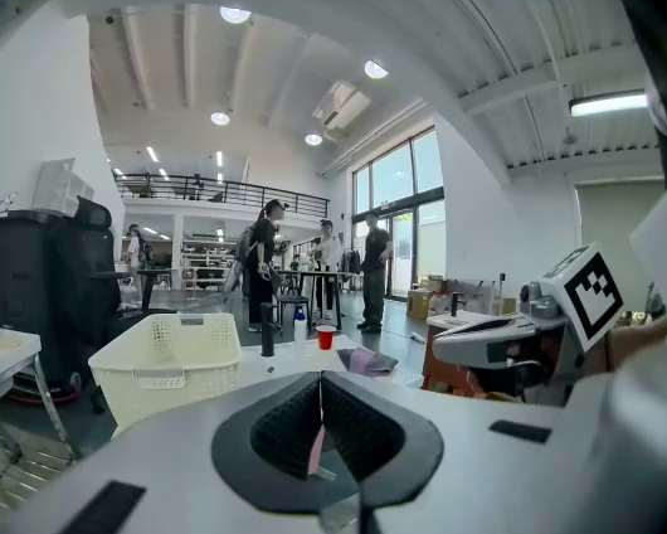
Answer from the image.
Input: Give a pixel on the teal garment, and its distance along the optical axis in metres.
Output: Not in view.
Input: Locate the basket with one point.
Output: (169, 358)
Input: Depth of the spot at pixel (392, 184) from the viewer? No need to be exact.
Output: 5.1 meters.
